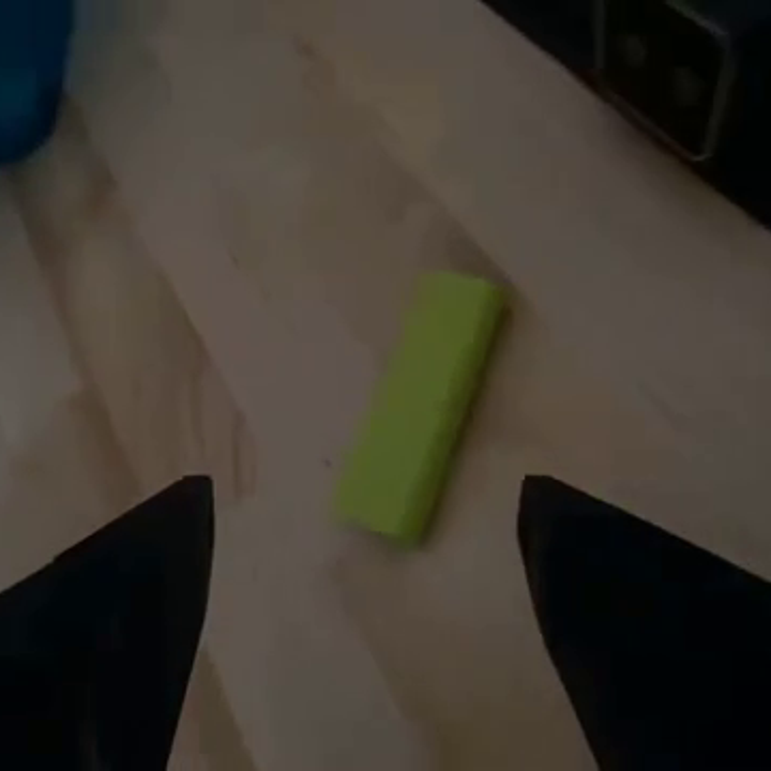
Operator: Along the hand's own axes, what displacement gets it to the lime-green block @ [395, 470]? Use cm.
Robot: right: 1.4 cm / down: 3.0 cm / forward: 7.6 cm
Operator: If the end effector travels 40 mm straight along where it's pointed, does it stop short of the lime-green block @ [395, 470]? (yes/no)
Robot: yes
